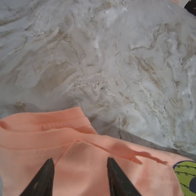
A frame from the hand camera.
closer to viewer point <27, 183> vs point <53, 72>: point <27, 183>
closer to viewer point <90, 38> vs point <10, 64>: point <10, 64>
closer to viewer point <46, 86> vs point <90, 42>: point <46, 86>
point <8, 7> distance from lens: 14.4cm
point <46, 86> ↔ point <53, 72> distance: 2.2cm
